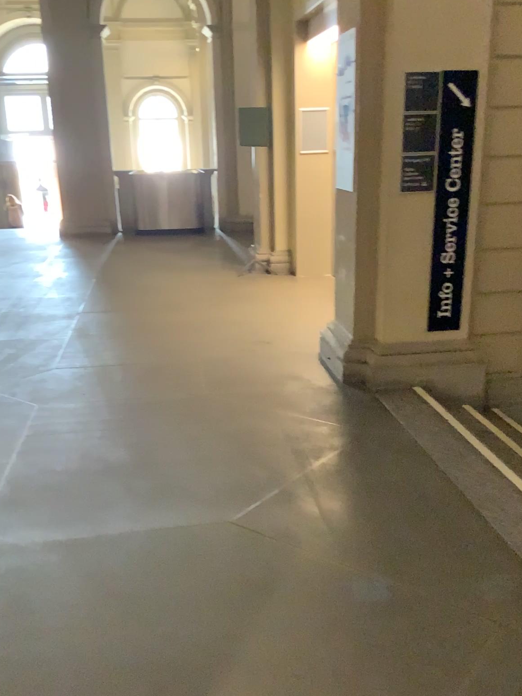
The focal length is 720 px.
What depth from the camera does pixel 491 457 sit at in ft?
11.7

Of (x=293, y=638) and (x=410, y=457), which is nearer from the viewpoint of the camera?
(x=293, y=638)

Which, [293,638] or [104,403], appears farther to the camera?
[104,403]

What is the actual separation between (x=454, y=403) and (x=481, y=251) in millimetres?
988

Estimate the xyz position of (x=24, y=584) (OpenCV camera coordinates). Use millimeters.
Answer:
(-846, 846, 2540)

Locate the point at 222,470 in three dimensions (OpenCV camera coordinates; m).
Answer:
(-0.18, 0.58, 3.40)

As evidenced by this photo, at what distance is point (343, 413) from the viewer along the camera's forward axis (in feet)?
13.3

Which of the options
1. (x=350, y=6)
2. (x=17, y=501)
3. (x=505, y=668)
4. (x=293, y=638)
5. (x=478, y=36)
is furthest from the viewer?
(x=350, y=6)

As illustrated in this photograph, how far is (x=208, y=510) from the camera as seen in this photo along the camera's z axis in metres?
3.03

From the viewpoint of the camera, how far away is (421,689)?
6.61 ft

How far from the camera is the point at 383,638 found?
2.22m

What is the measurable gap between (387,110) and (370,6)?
0.57 metres

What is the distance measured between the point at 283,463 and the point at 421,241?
1.71 metres

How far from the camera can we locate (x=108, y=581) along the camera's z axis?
254 centimetres

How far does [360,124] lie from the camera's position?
432 centimetres

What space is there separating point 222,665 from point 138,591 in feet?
1.60

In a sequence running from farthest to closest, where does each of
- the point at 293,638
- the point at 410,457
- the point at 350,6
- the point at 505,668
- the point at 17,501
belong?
the point at 350,6 > the point at 410,457 > the point at 17,501 > the point at 293,638 > the point at 505,668

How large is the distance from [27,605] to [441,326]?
2.98m

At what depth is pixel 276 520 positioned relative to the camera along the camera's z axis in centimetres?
292

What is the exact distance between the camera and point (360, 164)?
14.4ft

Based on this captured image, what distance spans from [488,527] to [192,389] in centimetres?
217

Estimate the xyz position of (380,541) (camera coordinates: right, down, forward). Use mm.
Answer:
(465, 749, 2756)
